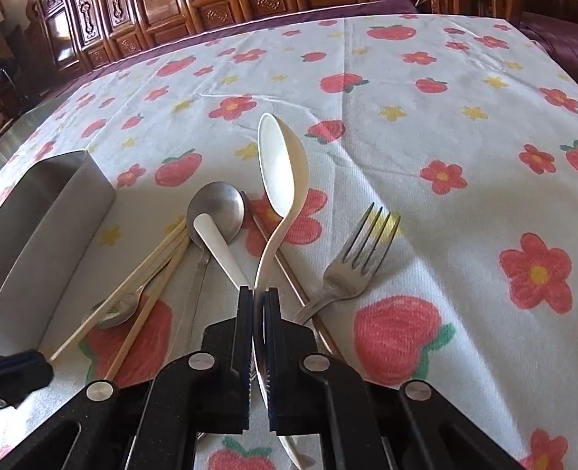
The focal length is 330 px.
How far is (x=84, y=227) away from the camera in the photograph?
9.61 inches

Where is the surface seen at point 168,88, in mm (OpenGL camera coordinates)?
(-183, 226, -441)

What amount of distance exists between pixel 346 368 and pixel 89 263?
0.239 meters

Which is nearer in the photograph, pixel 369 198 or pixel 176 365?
pixel 176 365

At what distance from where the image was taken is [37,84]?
1353 mm

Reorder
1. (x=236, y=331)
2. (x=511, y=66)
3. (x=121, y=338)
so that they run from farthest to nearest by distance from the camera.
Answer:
(x=511, y=66), (x=121, y=338), (x=236, y=331)

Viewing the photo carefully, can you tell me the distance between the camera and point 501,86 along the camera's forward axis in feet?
0.894

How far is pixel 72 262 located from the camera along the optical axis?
9.09 inches

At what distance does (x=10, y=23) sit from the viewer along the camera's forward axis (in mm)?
1138

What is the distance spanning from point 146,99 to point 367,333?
46.4cm

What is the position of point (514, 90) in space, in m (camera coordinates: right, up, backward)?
(0.249, 0.149, -0.263)

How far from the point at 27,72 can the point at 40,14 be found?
14.60 inches

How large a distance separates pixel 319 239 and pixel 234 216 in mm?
60

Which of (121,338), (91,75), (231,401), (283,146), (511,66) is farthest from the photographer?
(91,75)

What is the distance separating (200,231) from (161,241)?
4.2 centimetres

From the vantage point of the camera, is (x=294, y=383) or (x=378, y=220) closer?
(x=294, y=383)

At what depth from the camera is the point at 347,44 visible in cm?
40.5

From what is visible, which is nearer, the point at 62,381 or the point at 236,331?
the point at 236,331

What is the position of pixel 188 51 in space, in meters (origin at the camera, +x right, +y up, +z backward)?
(-0.196, 0.369, -0.557)

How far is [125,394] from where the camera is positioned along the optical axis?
0.067m

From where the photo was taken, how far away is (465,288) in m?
0.161

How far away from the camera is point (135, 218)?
0.846ft

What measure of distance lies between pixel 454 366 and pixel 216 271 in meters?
0.153
